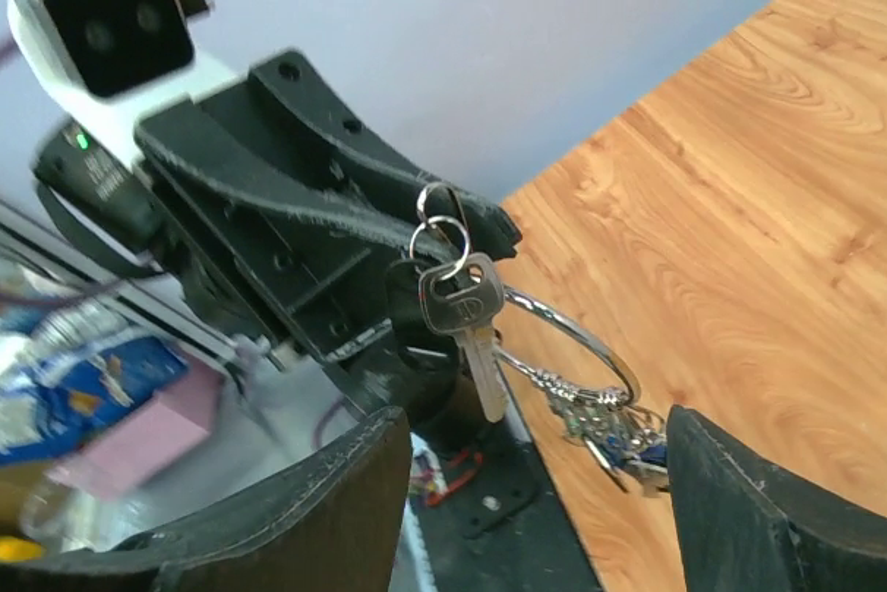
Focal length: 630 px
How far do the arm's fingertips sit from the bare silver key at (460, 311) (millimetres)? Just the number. 51
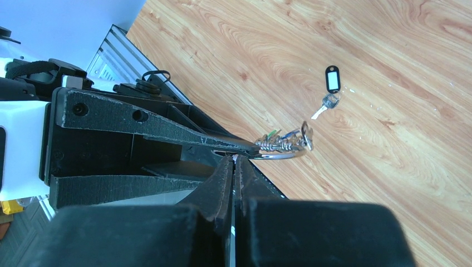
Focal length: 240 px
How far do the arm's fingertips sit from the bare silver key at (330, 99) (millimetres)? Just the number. 318
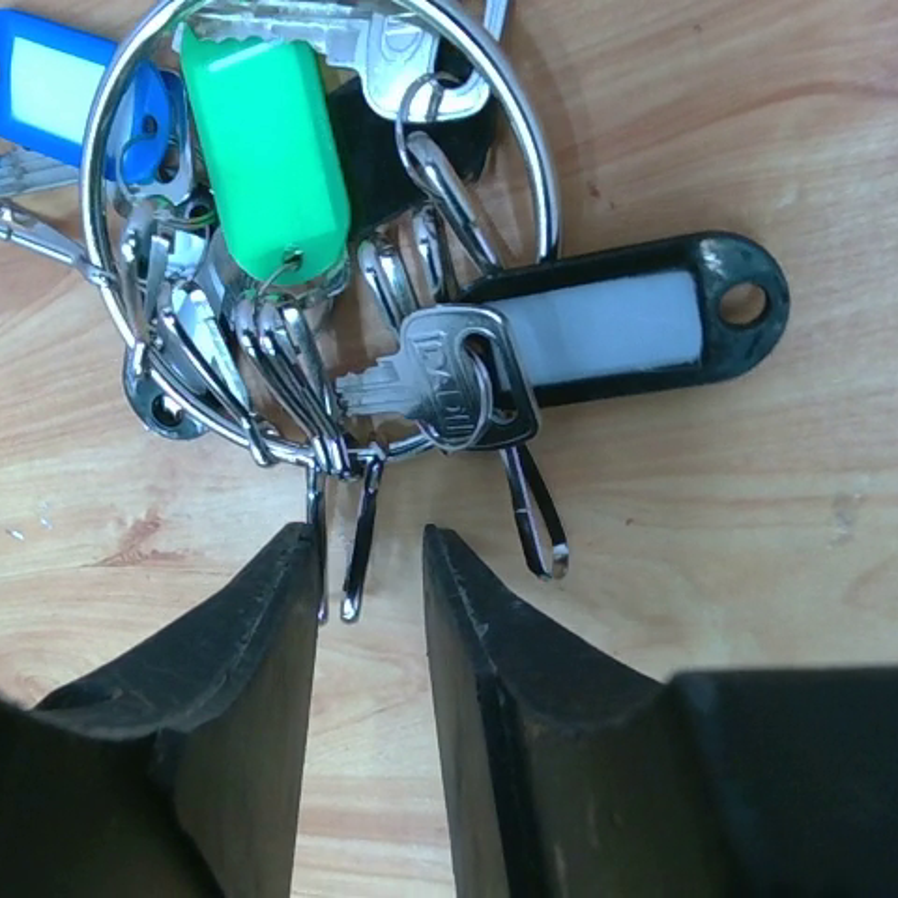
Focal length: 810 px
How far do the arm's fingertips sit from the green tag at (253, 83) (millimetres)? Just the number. 79
